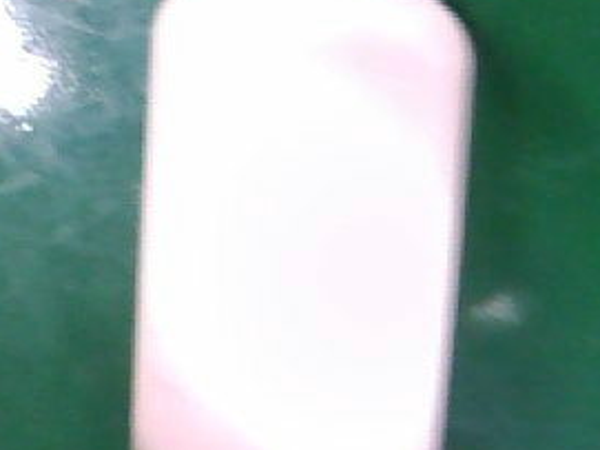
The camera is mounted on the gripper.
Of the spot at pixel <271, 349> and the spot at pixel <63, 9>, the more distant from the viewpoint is the spot at pixel <63, 9>.
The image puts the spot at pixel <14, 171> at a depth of 7 in.
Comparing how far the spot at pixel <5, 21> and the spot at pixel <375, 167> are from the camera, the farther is the spot at pixel <5, 21>.
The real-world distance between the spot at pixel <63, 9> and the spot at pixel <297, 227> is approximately 3 in.
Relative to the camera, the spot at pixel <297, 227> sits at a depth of 5 in.
